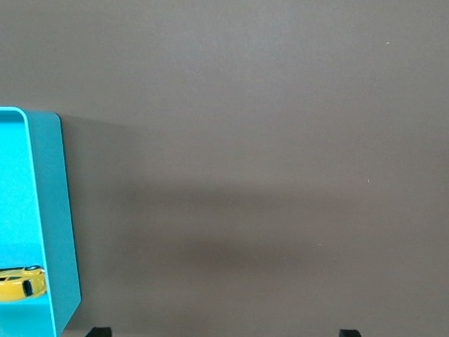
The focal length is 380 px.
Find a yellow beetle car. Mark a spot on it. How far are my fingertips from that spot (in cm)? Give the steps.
Where the fingertips would meet: pixel (227, 335), depth ≈ 16.4 cm
Yellow beetle car: pixel (6, 285), depth ≈ 56.2 cm
Ahead = object depth - fingertip depth = 56.2 - 16.4 = 39.8 cm
Right of the fingertips ≈ -35.3 cm
Down from the fingertips ≈ 7.7 cm
Total distance = sqrt(ahead^2 + right^2 + down^2) = sqrt(39.8^2 + (-35.3)^2 + 7.7^2) = 53.8 cm
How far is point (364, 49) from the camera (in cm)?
52.4
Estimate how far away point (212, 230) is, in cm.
58.5
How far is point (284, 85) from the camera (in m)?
0.534
